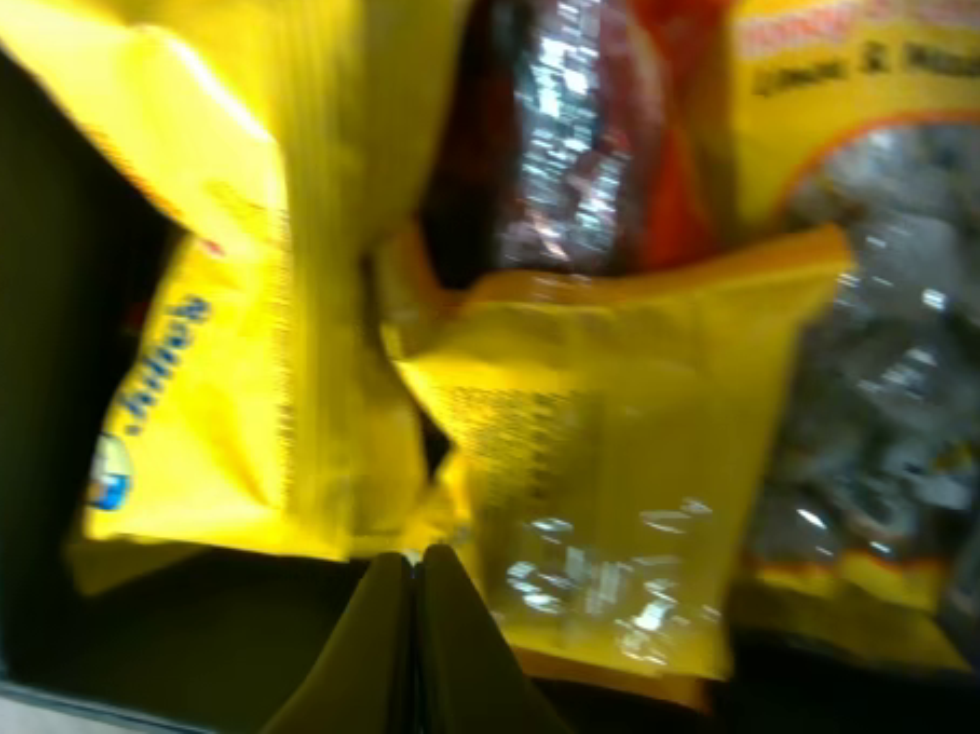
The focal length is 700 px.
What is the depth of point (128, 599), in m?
0.125
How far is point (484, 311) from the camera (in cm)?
9.8
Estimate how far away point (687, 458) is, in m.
0.099
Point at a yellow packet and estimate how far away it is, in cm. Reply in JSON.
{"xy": [599, 385], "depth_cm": 9.7}
